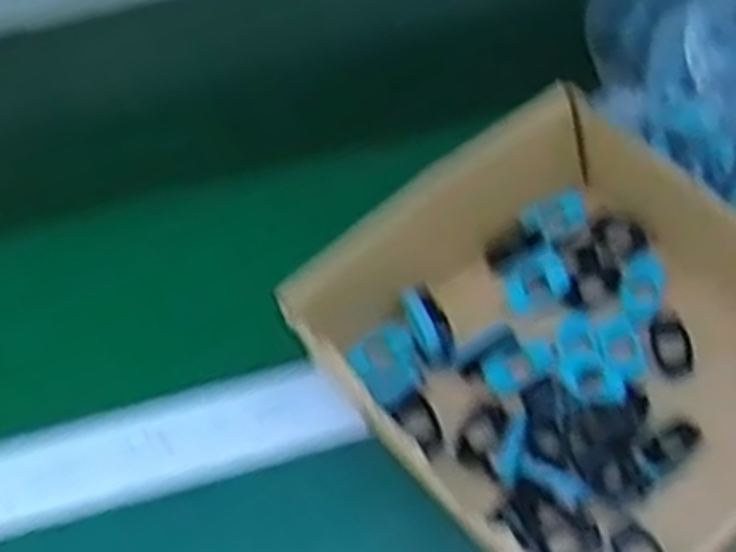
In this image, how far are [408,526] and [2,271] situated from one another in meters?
0.306

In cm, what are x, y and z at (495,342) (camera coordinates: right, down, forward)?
(6.0, 3.1, 54.5)

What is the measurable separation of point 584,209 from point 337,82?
7.87 inches

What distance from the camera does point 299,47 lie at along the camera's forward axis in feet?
2.342

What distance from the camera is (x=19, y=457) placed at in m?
0.586

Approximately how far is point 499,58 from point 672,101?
0.477ft

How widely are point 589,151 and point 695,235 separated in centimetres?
7.4

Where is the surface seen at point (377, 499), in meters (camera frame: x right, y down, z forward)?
(0.006, 0.104, 0.552)

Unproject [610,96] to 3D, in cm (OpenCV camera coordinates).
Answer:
(12.8, -9.6, 60.4)

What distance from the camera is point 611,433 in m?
0.491

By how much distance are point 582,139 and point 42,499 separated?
30.1 centimetres

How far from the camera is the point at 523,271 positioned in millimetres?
561

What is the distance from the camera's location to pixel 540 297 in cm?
55.4

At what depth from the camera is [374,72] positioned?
2.309 feet

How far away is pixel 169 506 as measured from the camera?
1.899 feet

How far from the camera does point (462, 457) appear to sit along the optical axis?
1.704 ft

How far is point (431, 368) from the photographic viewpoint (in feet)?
1.792
